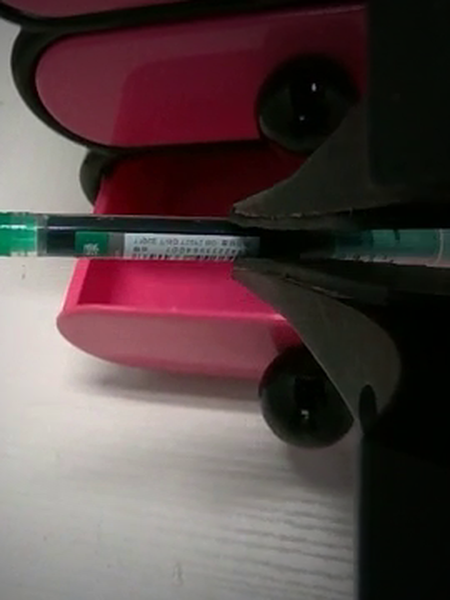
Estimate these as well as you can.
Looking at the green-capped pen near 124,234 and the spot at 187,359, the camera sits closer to the green-capped pen near 124,234.
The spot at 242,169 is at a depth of 0.244 m.
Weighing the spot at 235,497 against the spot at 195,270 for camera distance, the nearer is the spot at 235,497.
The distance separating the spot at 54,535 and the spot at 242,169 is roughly 0.150 m.
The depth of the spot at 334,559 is 0.219 m.
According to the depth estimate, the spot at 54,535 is 0.241 m from the camera.
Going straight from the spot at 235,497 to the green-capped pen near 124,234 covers 0.129 m.
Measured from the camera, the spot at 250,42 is 0.180 m away.
